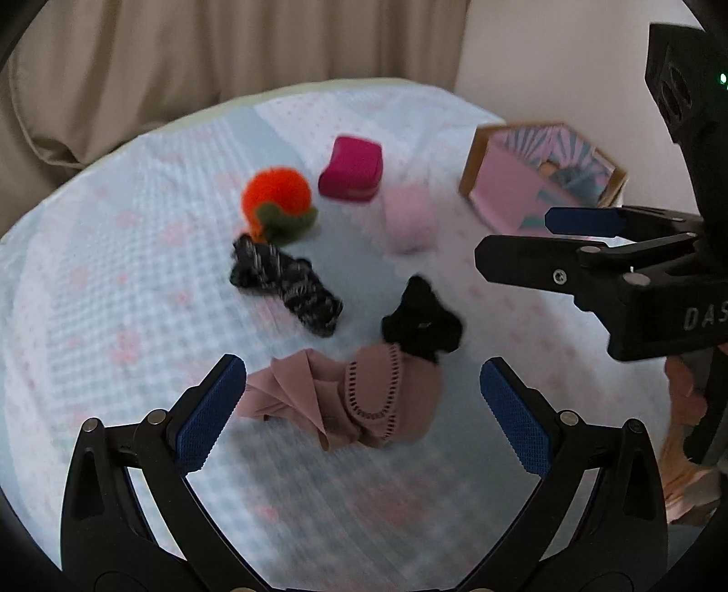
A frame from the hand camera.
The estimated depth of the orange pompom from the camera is 10 in.
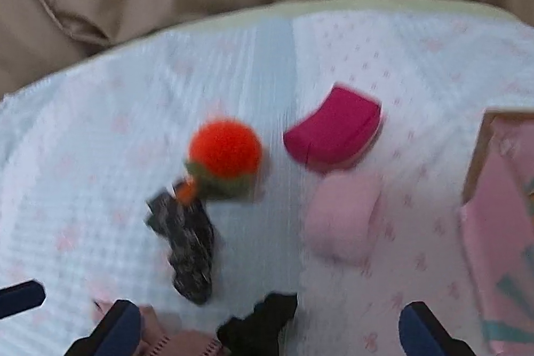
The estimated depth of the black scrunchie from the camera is 8 in.
